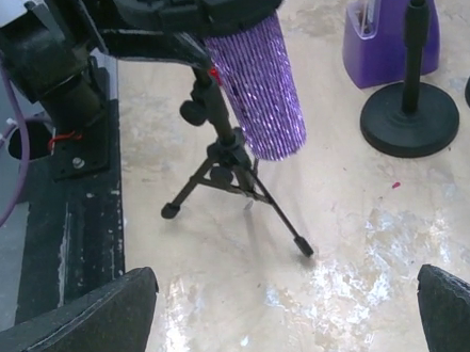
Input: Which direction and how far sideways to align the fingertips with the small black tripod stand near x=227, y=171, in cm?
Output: 5.0 cm to the left.
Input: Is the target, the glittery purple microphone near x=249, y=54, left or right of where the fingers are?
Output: Left.
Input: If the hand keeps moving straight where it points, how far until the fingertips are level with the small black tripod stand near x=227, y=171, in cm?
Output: 22.8 cm.
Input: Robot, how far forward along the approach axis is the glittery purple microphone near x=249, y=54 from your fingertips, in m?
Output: 0.127 m.
